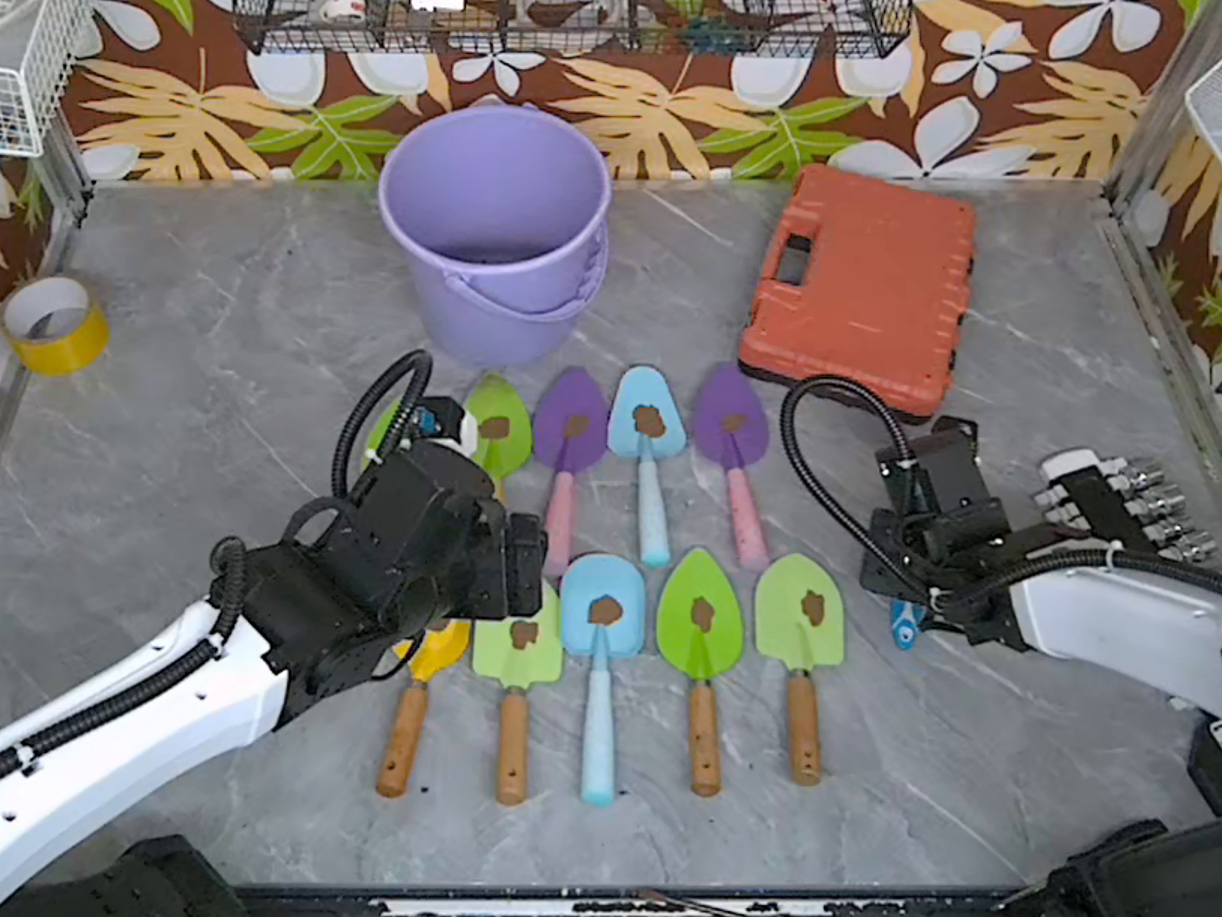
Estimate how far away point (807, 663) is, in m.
0.890
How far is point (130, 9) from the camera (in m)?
1.081
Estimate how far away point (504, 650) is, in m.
0.893
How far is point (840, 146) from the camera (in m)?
1.229
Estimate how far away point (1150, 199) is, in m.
1.229
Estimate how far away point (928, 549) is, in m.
0.755
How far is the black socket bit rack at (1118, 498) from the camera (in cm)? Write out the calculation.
Edges: (1041, 476), (1194, 520)
True size ≈ 13.4 cm
Size in pixels = √((1194 − 1041)² + (520 − 476)²) = 159 px
Focal length ≈ 1100 px
Depth = focal length × true size / size in pixels = 1100 × 13.4 / 159 = 92.7 cm
